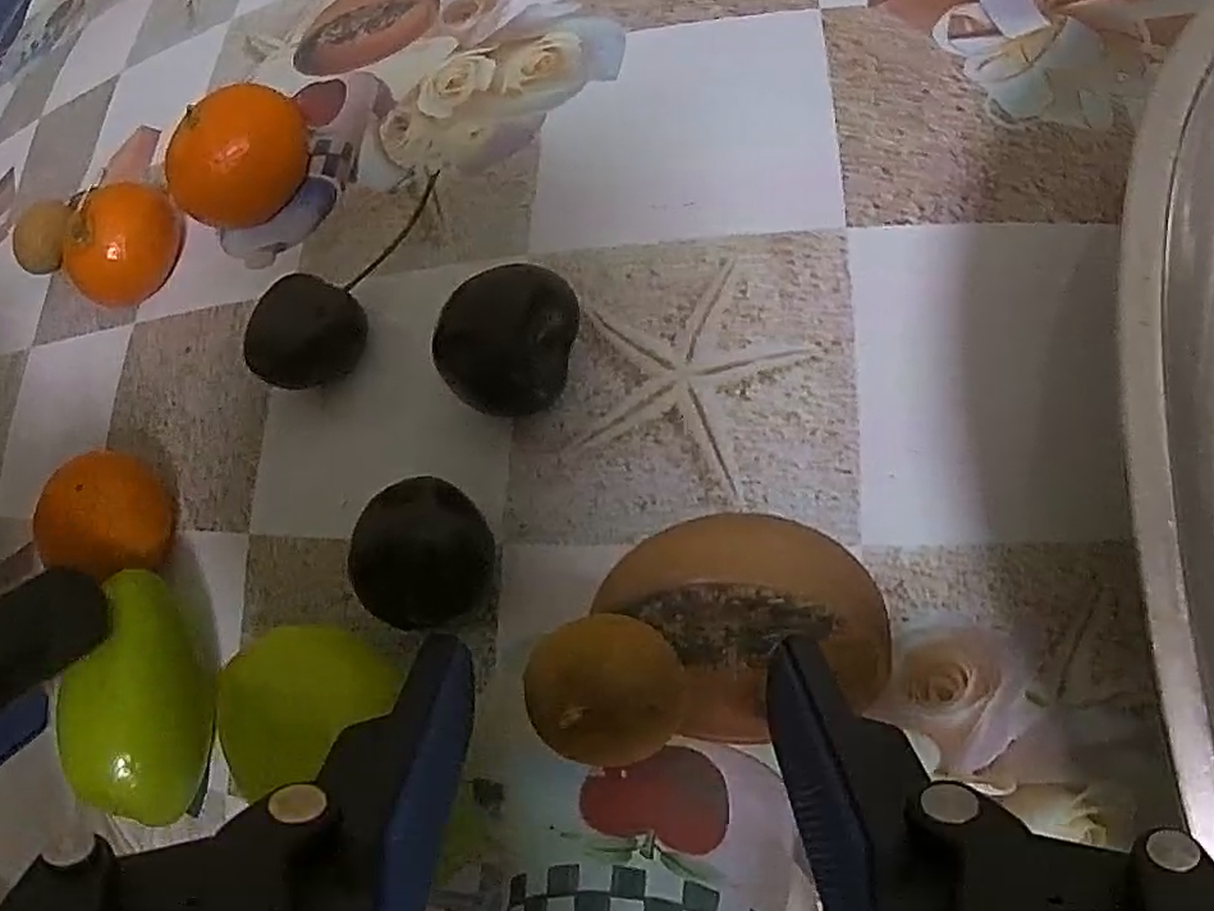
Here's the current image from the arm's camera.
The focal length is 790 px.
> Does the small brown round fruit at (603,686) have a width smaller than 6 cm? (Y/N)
Y.
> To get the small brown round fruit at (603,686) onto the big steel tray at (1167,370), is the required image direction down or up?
Up.
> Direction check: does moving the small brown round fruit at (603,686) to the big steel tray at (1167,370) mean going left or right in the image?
Right.
